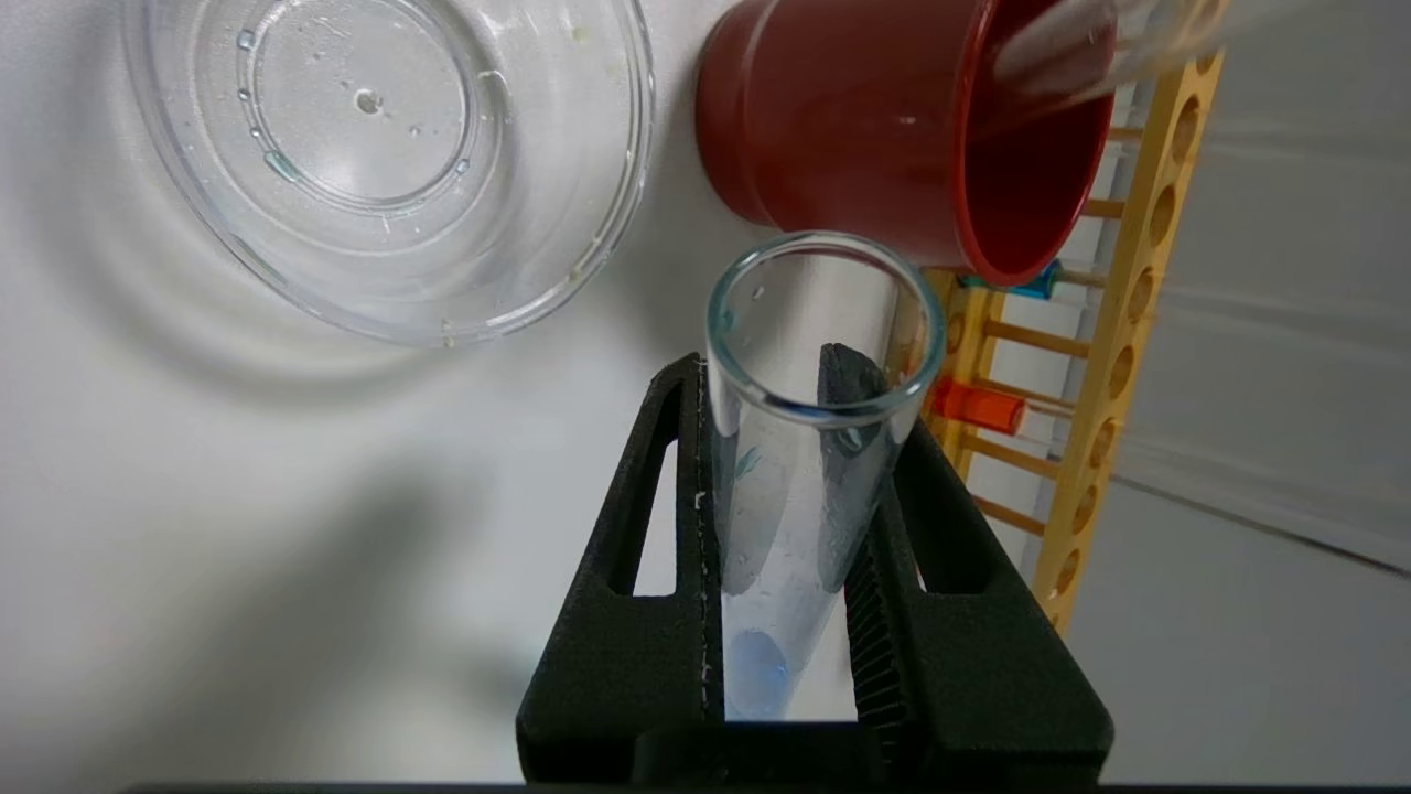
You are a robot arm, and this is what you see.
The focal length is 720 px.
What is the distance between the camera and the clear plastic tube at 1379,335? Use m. about 0.370 m
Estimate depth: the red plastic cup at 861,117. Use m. about 0.163 m
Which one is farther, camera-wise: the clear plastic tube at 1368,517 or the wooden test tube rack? the clear plastic tube
